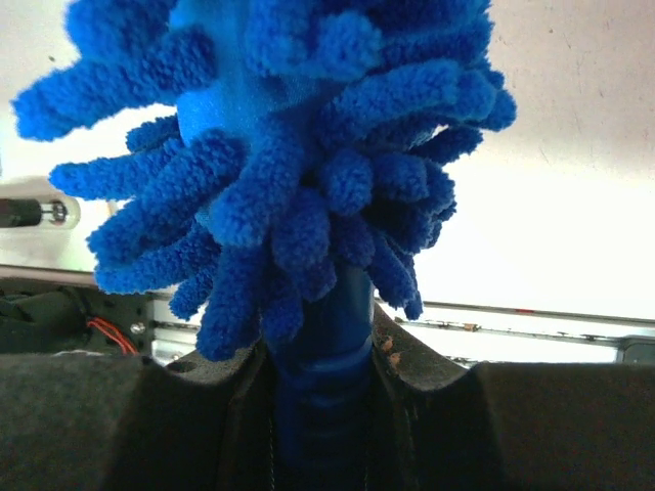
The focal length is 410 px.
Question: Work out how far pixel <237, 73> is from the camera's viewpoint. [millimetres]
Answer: Approximately 66 millimetres.

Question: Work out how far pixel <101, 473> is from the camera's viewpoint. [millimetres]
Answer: Approximately 30 millimetres.

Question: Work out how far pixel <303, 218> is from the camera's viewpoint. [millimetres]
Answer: Approximately 67 millimetres.

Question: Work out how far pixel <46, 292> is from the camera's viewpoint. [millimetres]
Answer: Approximately 427 millimetres.

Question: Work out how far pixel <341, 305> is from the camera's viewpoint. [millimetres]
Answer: Approximately 85 millimetres.

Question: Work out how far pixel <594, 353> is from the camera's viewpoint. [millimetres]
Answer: Approximately 309 millimetres.

